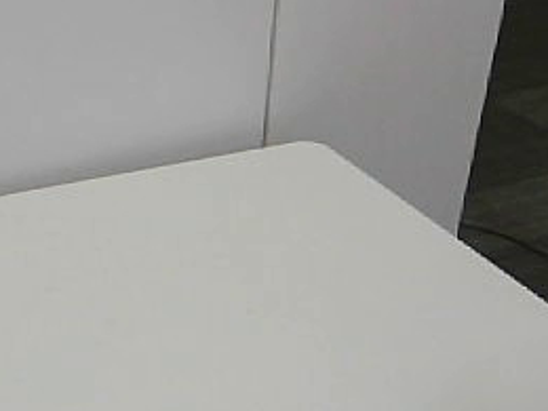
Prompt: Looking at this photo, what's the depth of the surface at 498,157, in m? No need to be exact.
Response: around 3.04 m

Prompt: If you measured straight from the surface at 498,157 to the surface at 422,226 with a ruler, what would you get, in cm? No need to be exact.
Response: around 200 cm

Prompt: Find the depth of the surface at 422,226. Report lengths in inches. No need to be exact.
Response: around 44 in

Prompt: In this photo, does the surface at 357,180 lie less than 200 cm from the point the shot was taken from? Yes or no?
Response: yes

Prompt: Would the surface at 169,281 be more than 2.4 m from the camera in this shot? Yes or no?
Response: no

